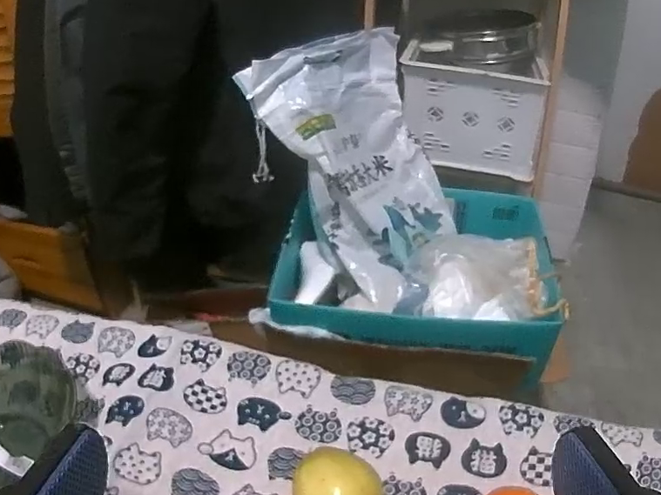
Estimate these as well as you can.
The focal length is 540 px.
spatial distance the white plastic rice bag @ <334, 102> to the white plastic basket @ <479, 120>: 24 cm
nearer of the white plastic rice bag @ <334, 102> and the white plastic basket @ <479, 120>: the white plastic rice bag
